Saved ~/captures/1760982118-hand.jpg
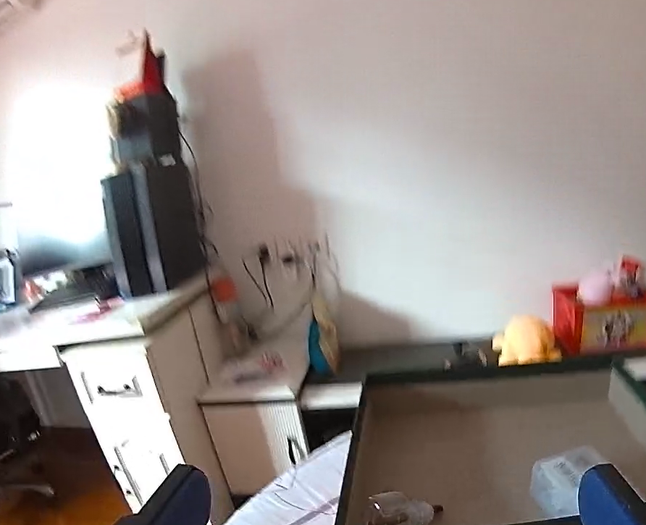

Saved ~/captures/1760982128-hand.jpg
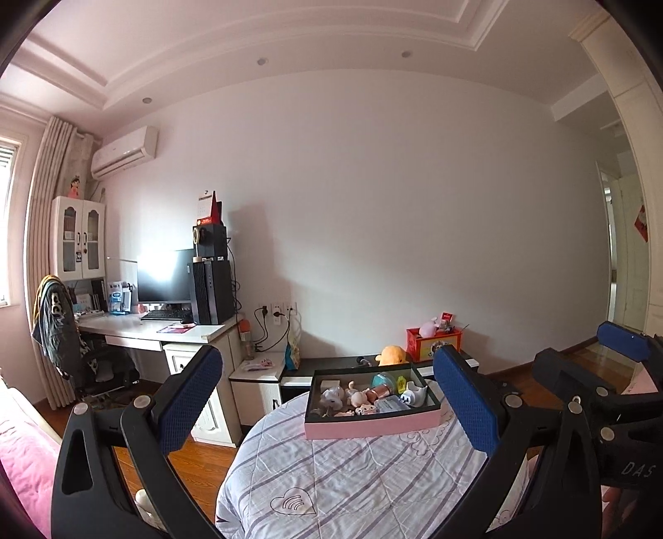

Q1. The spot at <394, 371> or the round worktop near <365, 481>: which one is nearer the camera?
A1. The round worktop near <365, 481>

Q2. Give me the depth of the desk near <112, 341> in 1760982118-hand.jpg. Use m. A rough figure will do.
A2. 1.0m

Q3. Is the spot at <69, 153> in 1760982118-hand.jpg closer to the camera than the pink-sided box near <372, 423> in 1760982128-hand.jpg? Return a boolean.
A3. False

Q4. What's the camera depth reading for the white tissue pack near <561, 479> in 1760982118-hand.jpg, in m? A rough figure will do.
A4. 0.3m

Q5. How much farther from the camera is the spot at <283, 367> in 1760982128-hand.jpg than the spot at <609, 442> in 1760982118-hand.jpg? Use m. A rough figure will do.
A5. 1.1m

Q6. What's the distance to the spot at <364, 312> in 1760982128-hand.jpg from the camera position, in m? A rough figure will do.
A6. 1.7m

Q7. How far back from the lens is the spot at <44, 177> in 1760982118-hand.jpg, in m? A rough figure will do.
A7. 1.6m

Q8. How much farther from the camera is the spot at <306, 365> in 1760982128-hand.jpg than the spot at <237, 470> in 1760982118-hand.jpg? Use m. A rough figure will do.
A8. 0.3m

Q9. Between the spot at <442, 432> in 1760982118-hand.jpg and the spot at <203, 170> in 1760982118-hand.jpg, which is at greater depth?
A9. The spot at <203, 170> in 1760982118-hand.jpg

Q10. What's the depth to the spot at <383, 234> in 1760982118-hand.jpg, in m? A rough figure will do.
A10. 1.4m

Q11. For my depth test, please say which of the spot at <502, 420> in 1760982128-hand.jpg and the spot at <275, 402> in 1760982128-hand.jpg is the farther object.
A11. The spot at <275, 402> in 1760982128-hand.jpg

